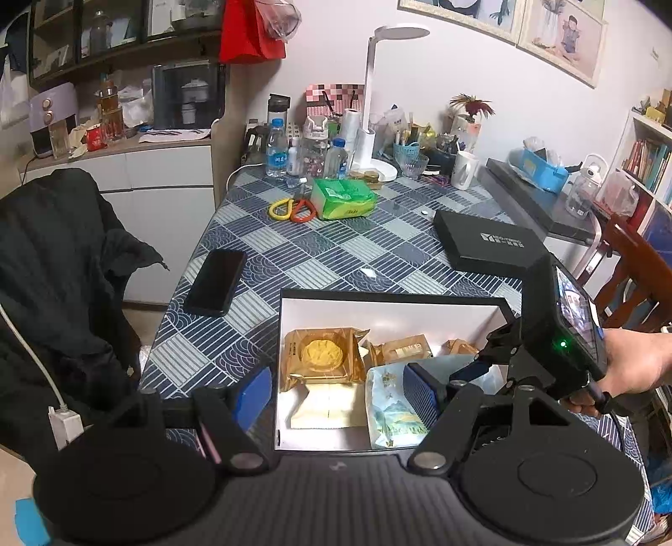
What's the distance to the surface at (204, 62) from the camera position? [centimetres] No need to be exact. 71 cm.
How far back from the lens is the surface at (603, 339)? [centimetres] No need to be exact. 17 cm.
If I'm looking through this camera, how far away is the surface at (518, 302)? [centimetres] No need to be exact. 59 cm.
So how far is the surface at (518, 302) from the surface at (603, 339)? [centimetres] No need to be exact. 46 cm.
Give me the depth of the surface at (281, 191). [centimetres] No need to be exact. 80 cm.
